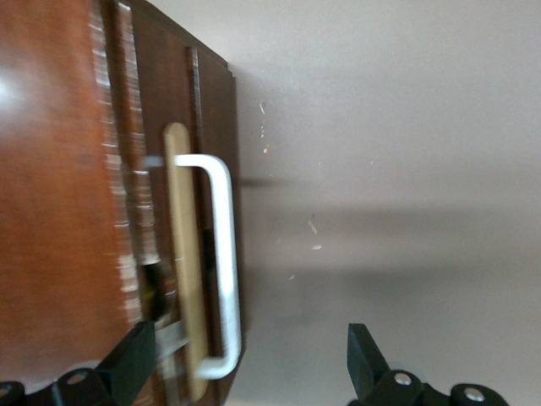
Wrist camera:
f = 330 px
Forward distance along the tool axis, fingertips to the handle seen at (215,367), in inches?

It's 2.8 in.

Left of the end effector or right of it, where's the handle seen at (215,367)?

For the handle seen at (215,367), it's left.

